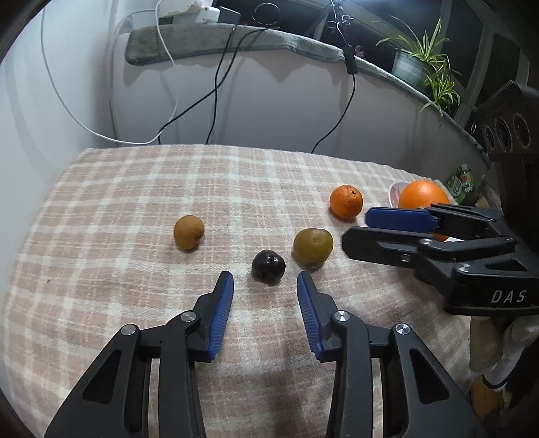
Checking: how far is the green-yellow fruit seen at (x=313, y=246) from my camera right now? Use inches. 6.3 inches
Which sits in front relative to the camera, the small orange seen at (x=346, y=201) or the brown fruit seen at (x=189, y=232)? The brown fruit
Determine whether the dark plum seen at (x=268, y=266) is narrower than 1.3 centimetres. No
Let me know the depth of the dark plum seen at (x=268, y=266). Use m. 0.147 metres
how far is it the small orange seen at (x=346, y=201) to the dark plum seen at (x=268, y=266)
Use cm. 11.4 centimetres
